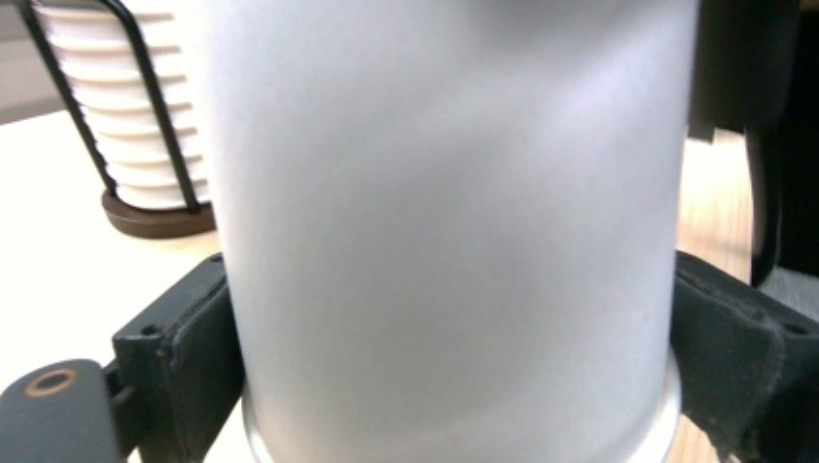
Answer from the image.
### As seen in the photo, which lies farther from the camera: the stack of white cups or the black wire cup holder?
The black wire cup holder.

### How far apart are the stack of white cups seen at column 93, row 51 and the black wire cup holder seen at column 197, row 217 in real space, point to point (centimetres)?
9.4 centimeters.

